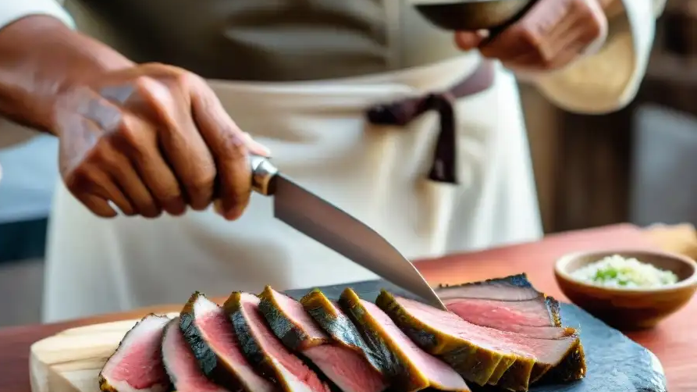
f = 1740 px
- Given the chef knife and the apron tie, return the one farther from the camera.
- the apron tie
- Quick one: the surface at (286, 192) or the surface at (506, 83), which is farther out from the camera?
- the surface at (506, 83)
- What depth does the camera see the surface at (103, 11) at? Answer in m.
- 1.54 m
